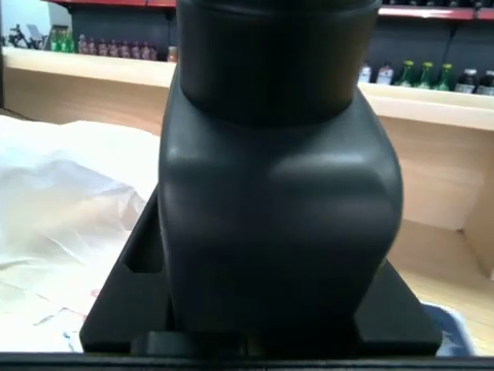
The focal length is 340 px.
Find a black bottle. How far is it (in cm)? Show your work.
Pixel: (281, 189)
Edges: (160, 166), (398, 166)
Size in the image = 398 - 160 = 238 px
Physical size ~ 3.8 cm
Depth = focal length * physical size / size in the image = 340 * 3.8 / 238 = 5.4 cm
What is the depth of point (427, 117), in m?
0.333
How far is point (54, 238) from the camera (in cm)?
38.0
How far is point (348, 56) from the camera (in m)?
0.051
